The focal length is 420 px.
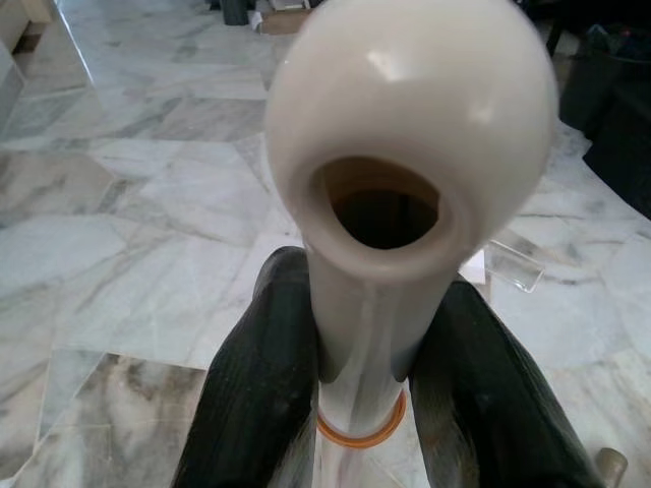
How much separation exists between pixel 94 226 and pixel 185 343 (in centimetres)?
47.8

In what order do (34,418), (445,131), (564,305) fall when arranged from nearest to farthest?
(445,131), (34,418), (564,305)

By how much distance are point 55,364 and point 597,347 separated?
1141 millimetres

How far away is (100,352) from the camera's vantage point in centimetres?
88.1

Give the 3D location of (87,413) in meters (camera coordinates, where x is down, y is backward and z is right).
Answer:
(0.322, -0.802, -0.465)

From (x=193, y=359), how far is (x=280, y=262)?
34.02 inches

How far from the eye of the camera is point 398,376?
7.9 cm

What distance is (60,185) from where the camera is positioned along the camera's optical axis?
4.047ft

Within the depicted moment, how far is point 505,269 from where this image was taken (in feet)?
3.32

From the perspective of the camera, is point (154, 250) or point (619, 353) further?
point (154, 250)

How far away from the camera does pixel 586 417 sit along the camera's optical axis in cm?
79.4

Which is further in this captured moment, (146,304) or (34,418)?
(146,304)

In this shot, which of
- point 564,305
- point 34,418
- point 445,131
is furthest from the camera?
point 564,305

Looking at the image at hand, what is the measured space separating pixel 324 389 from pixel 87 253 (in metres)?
1.15

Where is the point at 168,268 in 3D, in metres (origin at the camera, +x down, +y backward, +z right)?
(0.056, -1.020, -0.394)

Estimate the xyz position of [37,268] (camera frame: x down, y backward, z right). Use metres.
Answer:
(0.055, -1.027, -0.722)

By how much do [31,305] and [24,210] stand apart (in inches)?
13.98

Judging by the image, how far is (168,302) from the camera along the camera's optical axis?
958 millimetres

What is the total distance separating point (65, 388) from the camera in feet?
2.73

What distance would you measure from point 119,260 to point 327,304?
3.635ft

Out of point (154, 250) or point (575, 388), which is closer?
point (575, 388)

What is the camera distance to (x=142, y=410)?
804mm

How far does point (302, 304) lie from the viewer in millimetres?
70
